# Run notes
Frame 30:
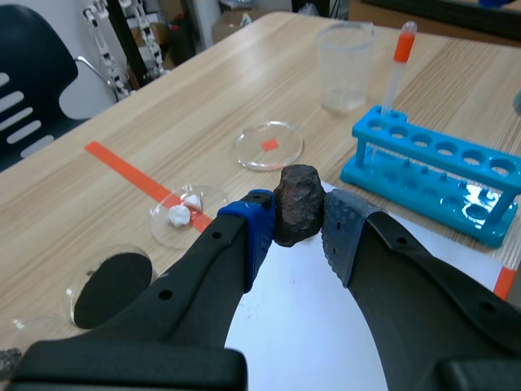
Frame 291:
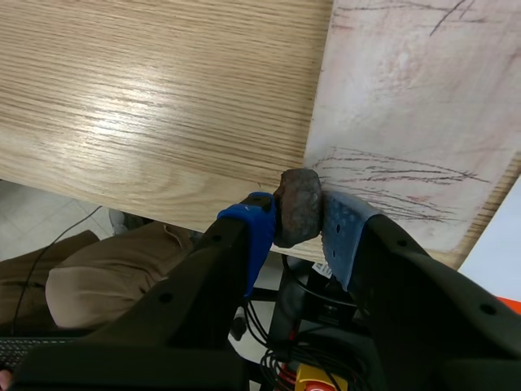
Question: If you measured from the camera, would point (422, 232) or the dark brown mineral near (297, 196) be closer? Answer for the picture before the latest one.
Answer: The dark brown mineral near (297, 196).

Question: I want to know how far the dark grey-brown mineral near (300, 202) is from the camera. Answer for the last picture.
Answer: 13.9 cm.

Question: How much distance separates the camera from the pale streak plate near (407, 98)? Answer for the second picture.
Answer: 9.8 cm.

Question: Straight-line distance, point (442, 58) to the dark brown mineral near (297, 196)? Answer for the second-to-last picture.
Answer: 51.0 cm.

